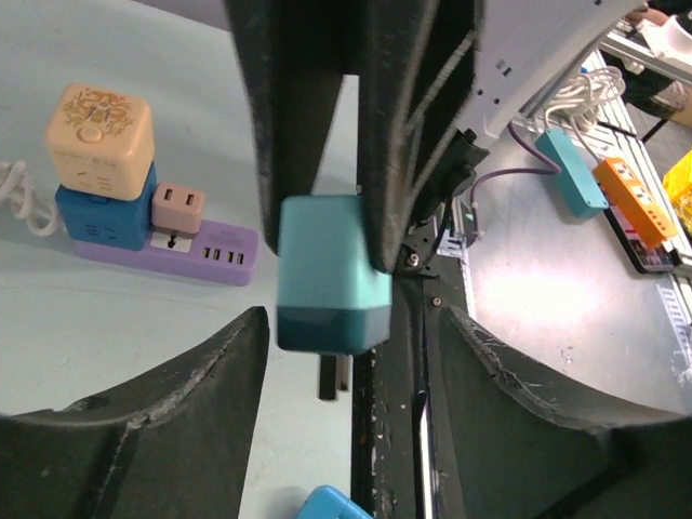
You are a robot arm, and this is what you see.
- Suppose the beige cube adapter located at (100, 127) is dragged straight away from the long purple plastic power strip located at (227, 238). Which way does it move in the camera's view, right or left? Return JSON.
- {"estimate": "left"}
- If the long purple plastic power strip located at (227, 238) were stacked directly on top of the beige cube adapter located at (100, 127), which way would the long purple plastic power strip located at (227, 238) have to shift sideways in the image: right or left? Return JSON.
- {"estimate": "left"}
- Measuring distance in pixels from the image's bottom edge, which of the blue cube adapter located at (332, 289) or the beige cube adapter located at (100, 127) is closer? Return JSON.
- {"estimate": "the blue cube adapter"}
